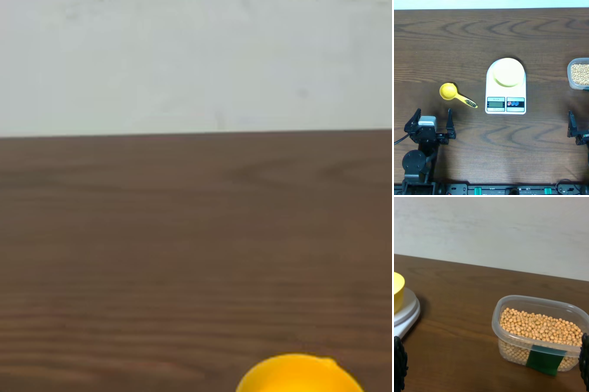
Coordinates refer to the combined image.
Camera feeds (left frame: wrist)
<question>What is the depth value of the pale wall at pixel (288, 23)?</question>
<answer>Its depth is about 558 mm.</answer>
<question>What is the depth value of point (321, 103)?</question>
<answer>Its depth is about 592 mm.</answer>
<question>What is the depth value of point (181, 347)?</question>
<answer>Its depth is about 342 mm.</answer>
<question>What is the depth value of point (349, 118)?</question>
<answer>Its depth is about 595 mm.</answer>
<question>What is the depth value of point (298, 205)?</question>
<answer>Its depth is about 473 mm.</answer>
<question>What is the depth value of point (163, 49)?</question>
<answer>Its depth is about 590 mm.</answer>
